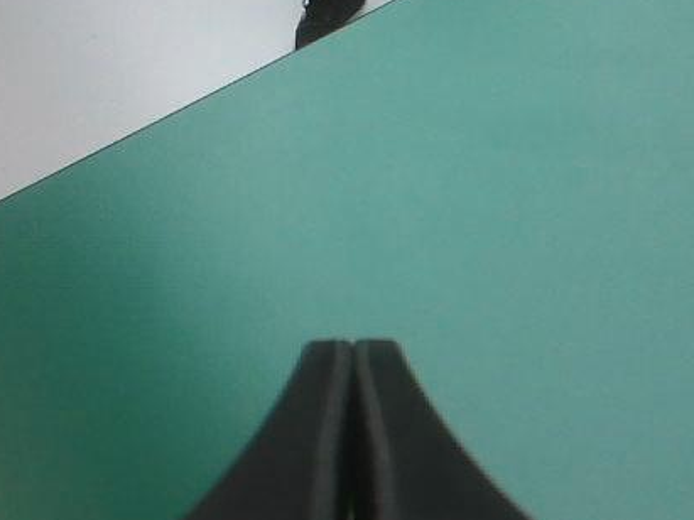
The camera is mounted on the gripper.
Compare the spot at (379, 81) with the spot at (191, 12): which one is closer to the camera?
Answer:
The spot at (379, 81).
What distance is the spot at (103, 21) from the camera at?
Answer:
203.8cm.
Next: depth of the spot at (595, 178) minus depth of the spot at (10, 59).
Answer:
-140.8cm.
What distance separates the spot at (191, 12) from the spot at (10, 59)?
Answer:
45.4cm.
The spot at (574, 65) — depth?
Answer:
66.6cm.
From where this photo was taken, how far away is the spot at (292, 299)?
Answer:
59.8cm.
